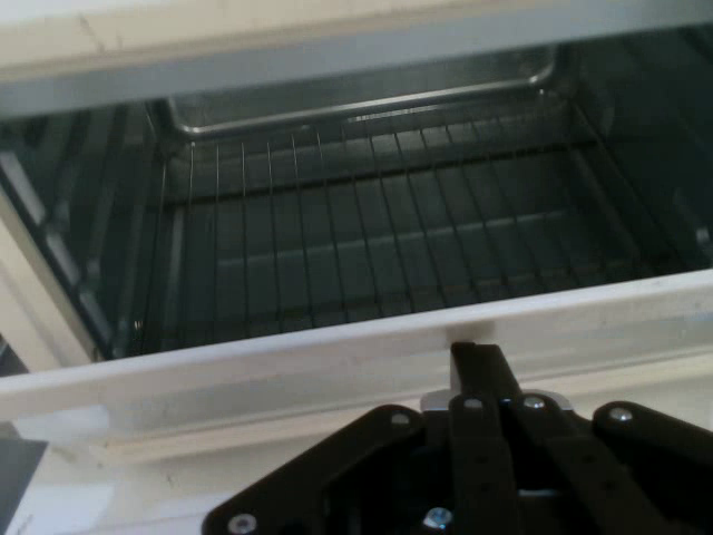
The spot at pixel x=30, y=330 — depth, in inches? 12.9 in.
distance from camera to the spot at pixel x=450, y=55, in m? 0.247 m.
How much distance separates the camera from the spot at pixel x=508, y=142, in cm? 53.4 cm.
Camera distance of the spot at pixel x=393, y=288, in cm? 44.8 cm.
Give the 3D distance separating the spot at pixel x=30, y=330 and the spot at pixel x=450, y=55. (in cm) 23.4 cm.
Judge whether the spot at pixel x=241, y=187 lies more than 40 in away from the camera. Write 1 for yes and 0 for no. 0
